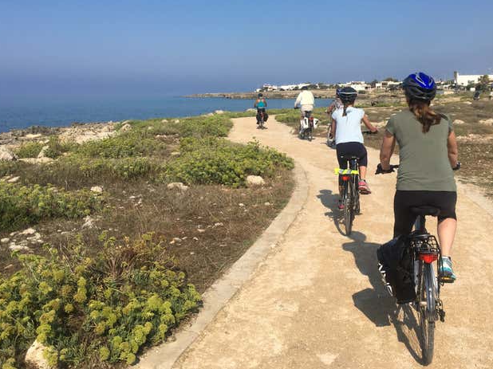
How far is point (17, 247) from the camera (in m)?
6.090
